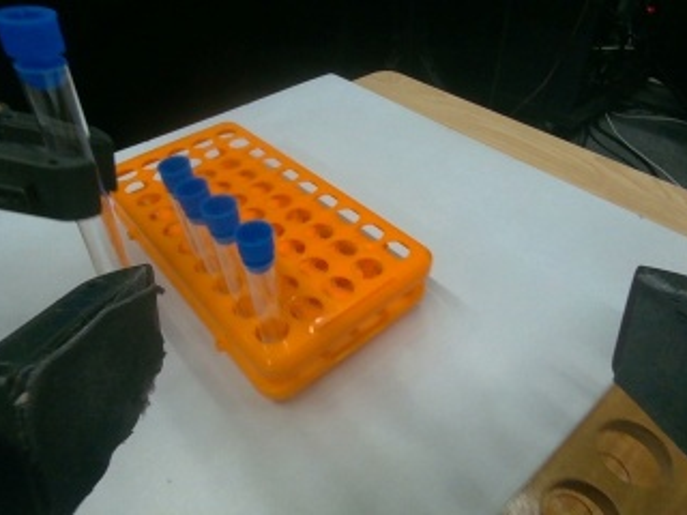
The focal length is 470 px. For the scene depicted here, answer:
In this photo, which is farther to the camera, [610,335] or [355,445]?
[610,335]

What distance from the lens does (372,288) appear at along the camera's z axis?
0.26 m

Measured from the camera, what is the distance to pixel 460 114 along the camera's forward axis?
54.7 centimetres

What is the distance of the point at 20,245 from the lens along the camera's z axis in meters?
0.37

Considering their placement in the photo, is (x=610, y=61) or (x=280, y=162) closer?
(x=280, y=162)

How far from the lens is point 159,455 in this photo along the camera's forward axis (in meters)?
0.24

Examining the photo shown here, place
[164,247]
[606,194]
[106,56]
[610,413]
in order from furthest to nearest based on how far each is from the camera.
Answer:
[106,56]
[606,194]
[164,247]
[610,413]

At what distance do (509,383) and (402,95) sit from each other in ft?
1.39

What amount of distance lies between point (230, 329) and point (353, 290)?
6.9 centimetres

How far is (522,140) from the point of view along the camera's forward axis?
1.638 feet

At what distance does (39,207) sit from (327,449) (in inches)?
6.86

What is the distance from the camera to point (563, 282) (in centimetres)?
32.2

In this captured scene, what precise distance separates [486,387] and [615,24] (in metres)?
1.76

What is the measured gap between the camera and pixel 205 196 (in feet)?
0.71

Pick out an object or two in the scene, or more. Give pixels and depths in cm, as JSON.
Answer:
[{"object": "orange rack", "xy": [357, 290], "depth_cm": 25.9}]

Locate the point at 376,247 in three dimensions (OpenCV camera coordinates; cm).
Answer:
(2.0, -0.6, 28.4)

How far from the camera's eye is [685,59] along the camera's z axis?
1559mm

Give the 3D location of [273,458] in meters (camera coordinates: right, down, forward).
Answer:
(-0.036, 0.104, 0.242)
